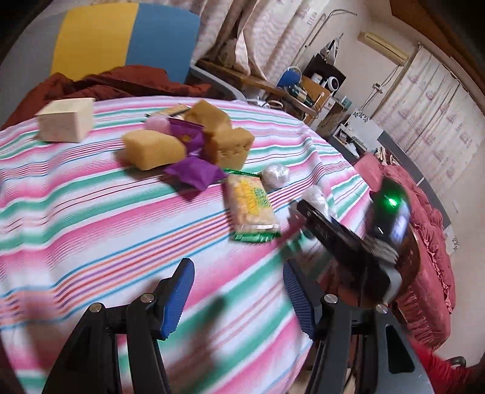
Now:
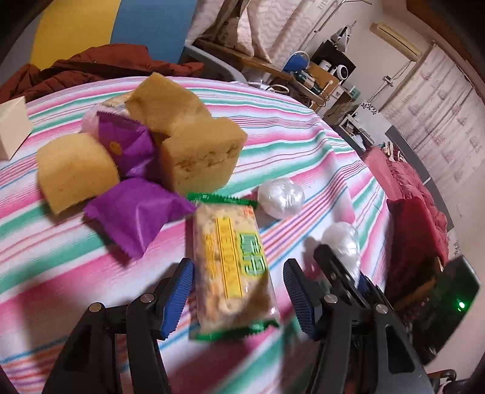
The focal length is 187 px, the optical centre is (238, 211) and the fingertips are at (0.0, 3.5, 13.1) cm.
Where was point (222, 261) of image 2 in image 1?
[246, 198]
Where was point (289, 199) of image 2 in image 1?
[280, 172]
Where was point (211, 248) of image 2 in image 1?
[239, 192]
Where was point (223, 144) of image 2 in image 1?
[242, 141]
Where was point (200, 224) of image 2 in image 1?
[231, 183]
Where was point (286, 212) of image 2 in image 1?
[280, 180]
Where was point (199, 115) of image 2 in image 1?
[227, 125]
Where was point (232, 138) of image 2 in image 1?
[246, 138]
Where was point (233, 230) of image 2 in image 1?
[250, 186]
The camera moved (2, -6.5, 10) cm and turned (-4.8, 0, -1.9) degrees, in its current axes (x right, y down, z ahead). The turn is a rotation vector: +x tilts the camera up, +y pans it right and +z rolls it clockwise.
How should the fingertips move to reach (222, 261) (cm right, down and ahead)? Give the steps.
In image 1: (246, 198)
Lens distortion: small
Corrected for the turn = (246, 198) rotated by (4.8, 0, 1.9) degrees = (247, 182)
Parallax in y = 182 - 261 = -79 px
Pixels from centre = 182 - 211 = -29 px
Depth = (focal length × move down - pixels from centre × move ahead) / parallax = (187 × (-6.5) - (-29) × 10) / (-79) = (-1215.5 - (-290)) / (-79) = -925.5 / (-79) = 11.7 cm
Right of the camera = (x - centre x) × depth / focal length = (222 - 238) × 11.7 / 187 = -1.0 cm
Down from the camera = (y - centre y) × depth / focal length = (261 - 211) × 11.7 / 187 = 3.1 cm
Offset = (right, down, depth) - fingertips = (-1.0, 3.1, 11.7) - (0.0, 3.5, 13.1) = (-1.0, -0.4, -1.4) cm
Would the fingertips close on that exact spot? yes
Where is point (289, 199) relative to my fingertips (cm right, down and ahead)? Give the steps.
In image 1: (280, 172)
Lens distortion: small
Corrected for the turn = (280, 172) rotated by (4.8, 0, 1.9) degrees = (282, 157)
Parallax in y = 157 - 199 = -42 px
Pixels from centre = 157 - 211 = -54 px
Depth = (focal length × move down - pixels from centre × move ahead) / parallax = (187 × (-6.5) - (-54) × 10) / (-42) = (-1215.5 - (-540)) / (-42) = -675.5 / (-42) = 16.1 cm
Right of the camera ≈ 4.6 cm
Down from the camera ≈ -1.1 cm
Offset = (right, down, depth) - fingertips = (4.6, -1.1, 16.1) - (0.0, 3.5, 13.1) = (4.6, -4.6, 3.0) cm
Would the fingertips close on that exact spot? no
